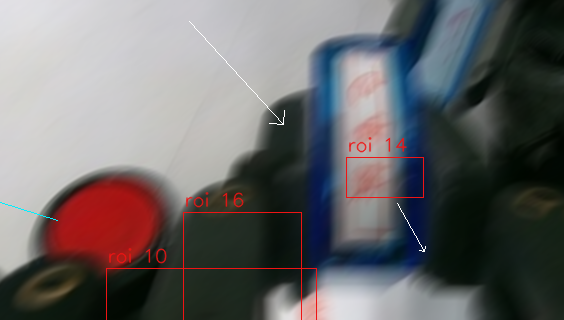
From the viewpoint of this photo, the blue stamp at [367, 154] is 100 mm away.
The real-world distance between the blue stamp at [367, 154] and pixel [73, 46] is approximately 316 mm.
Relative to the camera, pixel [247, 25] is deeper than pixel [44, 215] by 121 mm.
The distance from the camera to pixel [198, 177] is 278 mm.
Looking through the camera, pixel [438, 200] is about 88 mm away.
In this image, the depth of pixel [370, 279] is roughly 104 mm.
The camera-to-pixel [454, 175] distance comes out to 83 mm.
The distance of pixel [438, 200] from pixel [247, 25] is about 308 mm.
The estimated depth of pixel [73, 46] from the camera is 352 mm.
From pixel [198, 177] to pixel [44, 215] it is 82 mm.
